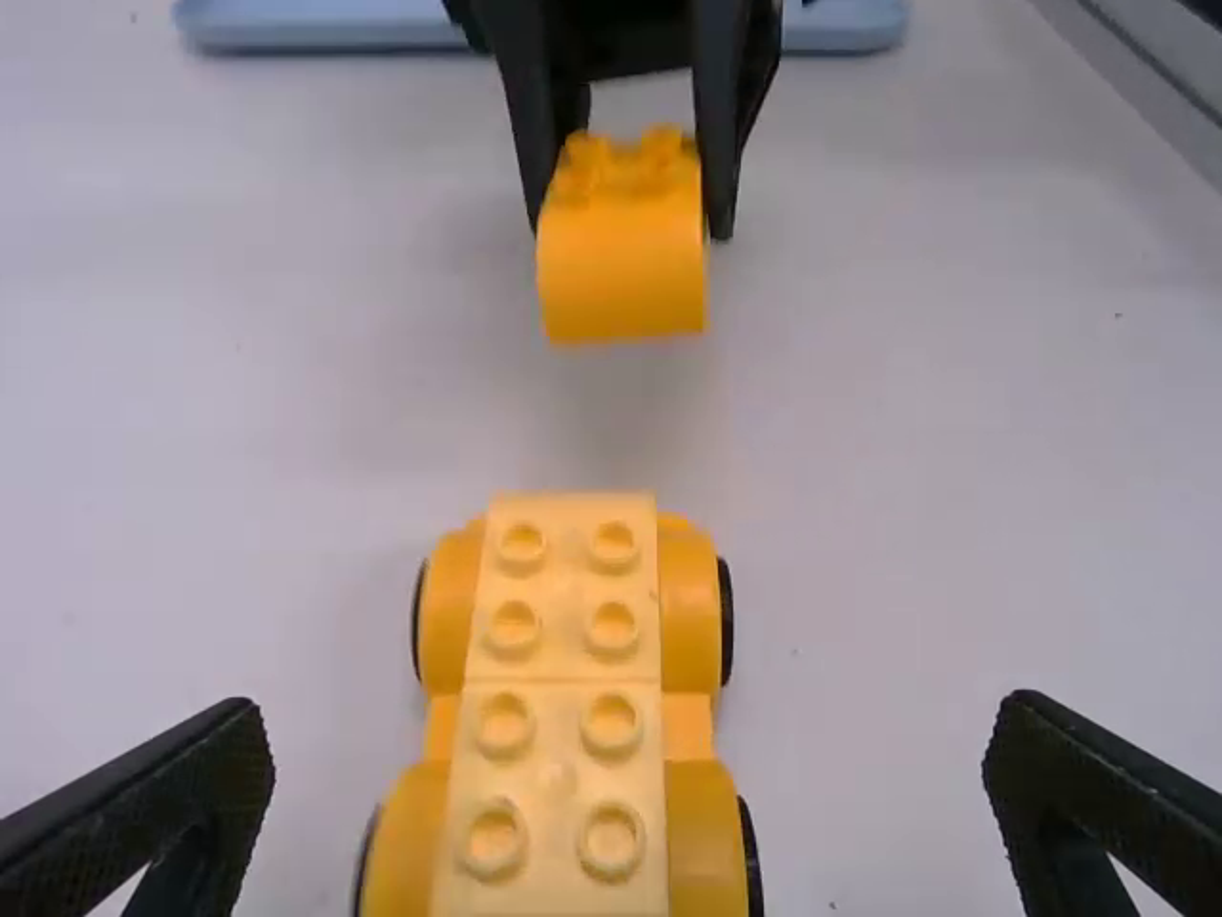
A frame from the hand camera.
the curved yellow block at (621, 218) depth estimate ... 14.4 cm
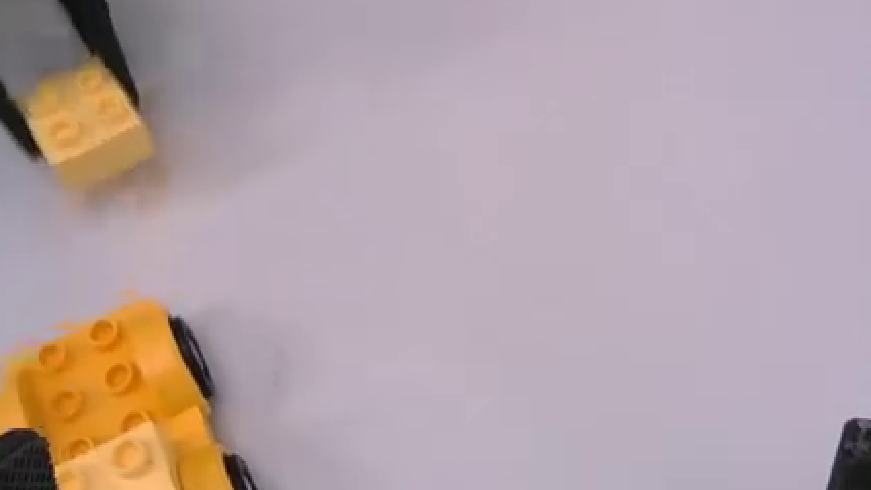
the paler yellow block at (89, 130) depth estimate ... 26.5 cm
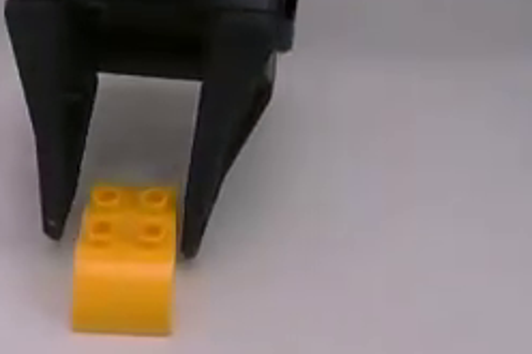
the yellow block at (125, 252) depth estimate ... 26.2 cm
